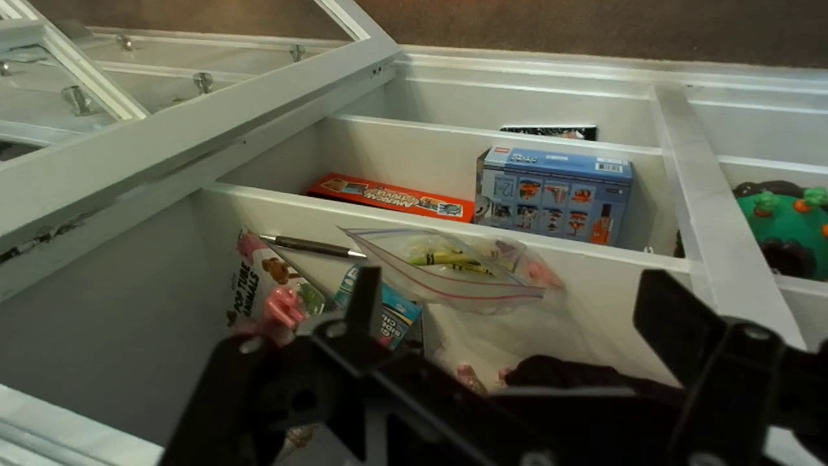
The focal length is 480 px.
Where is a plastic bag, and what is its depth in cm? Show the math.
Location: (481, 276)
Edges: (372, 261), (561, 283)
Span in the image = sqrt((561 - 372)**2 + (283 - 261)**2) = 190 px
Physical span ~ 19.1 cm
Distance = focal length * physical span / span in the image = 480 * 19.1 / 190 = 48.3 cm
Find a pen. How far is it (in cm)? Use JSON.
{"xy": [294, 243], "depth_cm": 52.6}
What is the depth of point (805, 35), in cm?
86.5
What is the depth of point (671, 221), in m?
0.670
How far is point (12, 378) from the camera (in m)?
0.398
